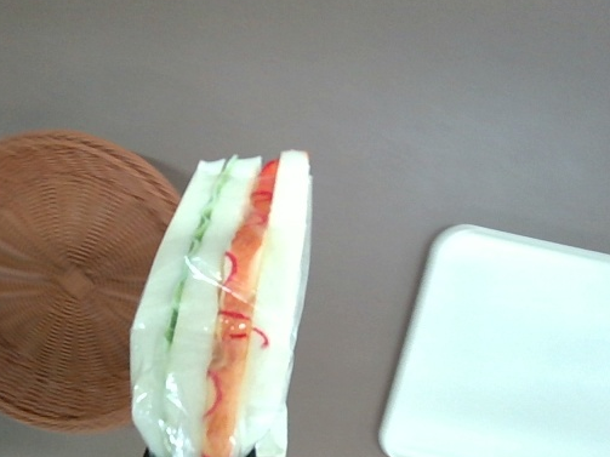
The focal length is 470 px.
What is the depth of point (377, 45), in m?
0.44
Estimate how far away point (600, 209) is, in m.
0.46
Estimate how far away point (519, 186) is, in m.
0.46
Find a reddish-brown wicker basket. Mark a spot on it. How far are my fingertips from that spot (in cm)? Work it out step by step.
Where the fingertips would meet: pixel (229, 432), depth ≈ 16.3 cm
Reddish-brown wicker basket: pixel (40, 233), depth ≈ 47.5 cm
Ahead = object depth - fingertip depth = 47.5 - 16.3 = 31.2 cm
Right of the fingertips ≈ -21.5 cm
Down from the fingertips ≈ -10.1 cm
Total distance = sqrt(ahead^2 + right^2 + down^2) = sqrt(31.2^2 + (-21.5)^2 + (-10.1)^2) = 39.2 cm
